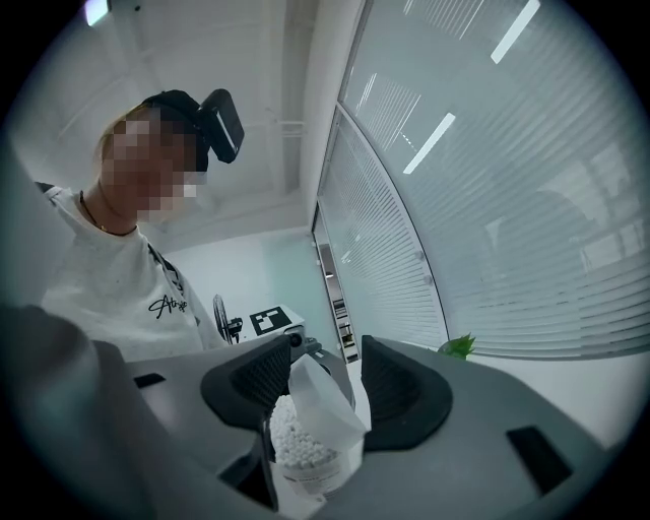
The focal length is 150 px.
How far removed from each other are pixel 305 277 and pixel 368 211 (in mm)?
1659

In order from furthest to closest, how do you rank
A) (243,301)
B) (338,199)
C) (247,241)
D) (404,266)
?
(247,241) → (243,301) → (338,199) → (404,266)

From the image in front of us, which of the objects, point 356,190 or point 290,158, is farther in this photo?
point 290,158

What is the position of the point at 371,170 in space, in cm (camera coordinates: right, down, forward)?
(22.0, -46.2, 69.9)

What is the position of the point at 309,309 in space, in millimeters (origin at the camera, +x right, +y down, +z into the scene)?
(-268, 700, 2157)

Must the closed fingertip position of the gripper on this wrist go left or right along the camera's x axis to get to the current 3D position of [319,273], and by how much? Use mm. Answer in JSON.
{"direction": "left", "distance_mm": 122}

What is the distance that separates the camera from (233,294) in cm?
205.6

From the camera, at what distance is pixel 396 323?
72.9 centimetres

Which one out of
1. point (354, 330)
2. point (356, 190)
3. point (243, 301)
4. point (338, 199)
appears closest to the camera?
point (356, 190)

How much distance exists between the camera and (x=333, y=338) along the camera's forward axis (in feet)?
6.883

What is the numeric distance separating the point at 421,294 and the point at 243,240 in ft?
8.400

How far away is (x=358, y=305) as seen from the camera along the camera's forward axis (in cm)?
118.7

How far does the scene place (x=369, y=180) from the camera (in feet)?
2.413

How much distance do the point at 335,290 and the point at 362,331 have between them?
3.744 feet

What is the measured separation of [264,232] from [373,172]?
7.124 feet

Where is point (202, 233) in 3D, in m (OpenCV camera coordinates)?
(-2.220, -0.496, 2.265)

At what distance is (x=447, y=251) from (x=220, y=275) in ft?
8.736

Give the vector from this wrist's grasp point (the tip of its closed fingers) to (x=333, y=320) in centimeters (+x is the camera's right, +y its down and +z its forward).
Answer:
(9.2, 81.9, 205.9)

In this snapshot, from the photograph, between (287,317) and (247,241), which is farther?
(247,241)

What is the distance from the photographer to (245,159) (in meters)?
1.925

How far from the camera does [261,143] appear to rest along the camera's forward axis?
1.755 metres

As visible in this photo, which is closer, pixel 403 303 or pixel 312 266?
pixel 403 303

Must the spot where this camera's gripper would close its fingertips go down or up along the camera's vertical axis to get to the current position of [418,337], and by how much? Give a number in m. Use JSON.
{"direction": "down", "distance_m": 0.283}

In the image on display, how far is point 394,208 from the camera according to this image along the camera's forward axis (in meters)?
0.608

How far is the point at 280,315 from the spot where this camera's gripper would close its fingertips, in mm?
144

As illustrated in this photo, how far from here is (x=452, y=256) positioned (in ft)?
1.309

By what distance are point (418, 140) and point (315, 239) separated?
2173mm
